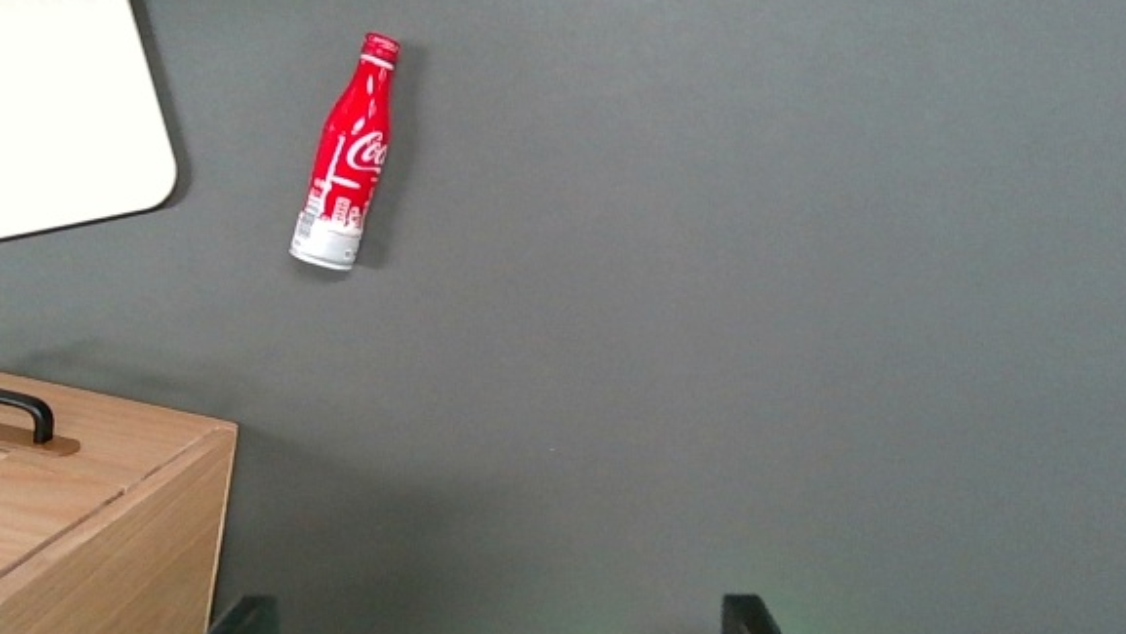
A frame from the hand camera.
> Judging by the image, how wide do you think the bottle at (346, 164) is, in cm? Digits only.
5.0
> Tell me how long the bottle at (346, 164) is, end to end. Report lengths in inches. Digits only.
7.3
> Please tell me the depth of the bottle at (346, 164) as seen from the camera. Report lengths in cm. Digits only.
59.2
